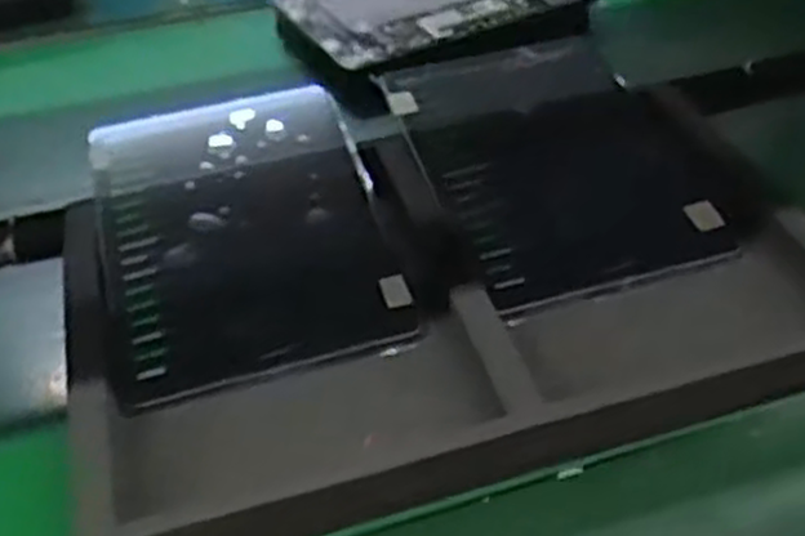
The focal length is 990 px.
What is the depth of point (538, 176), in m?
0.67
